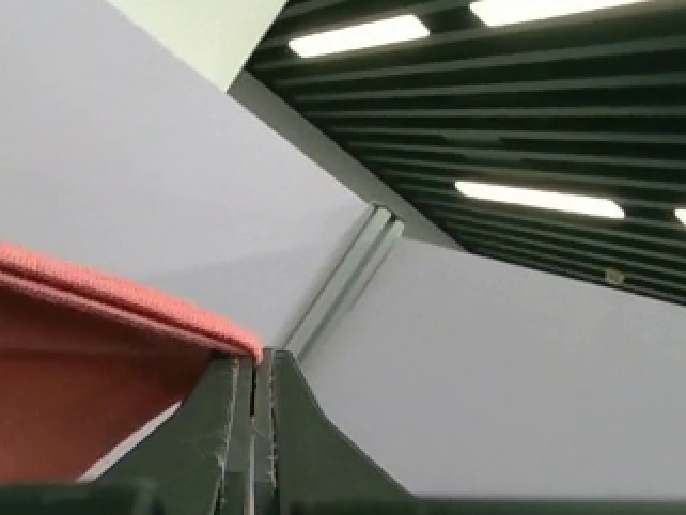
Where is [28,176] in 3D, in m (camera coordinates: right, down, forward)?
(-0.212, -0.055, 0.549)

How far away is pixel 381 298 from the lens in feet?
2.232

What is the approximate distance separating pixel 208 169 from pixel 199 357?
49.9 cm

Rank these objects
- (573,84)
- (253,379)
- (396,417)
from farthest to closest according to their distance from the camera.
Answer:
(573,84), (396,417), (253,379)

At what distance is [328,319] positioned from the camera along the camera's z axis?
2.286ft

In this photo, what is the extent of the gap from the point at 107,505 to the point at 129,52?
1.879ft

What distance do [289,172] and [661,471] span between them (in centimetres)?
34.6

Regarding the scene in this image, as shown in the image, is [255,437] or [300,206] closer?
[255,437]

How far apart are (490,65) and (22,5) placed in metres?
1.492

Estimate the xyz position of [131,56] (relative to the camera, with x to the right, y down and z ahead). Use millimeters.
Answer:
(-147, -140, 571)

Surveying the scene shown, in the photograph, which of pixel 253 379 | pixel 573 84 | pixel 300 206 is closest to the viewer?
pixel 253 379

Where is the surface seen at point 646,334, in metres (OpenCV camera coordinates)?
(0.178, 0.045, 0.510)

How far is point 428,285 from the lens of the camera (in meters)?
0.652

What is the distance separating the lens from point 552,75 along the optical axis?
1815 mm

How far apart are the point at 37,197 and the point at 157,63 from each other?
12.6 centimetres

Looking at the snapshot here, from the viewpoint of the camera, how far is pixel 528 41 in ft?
5.794

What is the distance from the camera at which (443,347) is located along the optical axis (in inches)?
24.04

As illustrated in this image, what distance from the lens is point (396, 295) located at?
670mm

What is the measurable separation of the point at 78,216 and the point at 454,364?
28.3 centimetres

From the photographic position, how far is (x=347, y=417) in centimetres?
64.0

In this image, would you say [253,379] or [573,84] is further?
[573,84]

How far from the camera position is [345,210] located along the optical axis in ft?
2.313
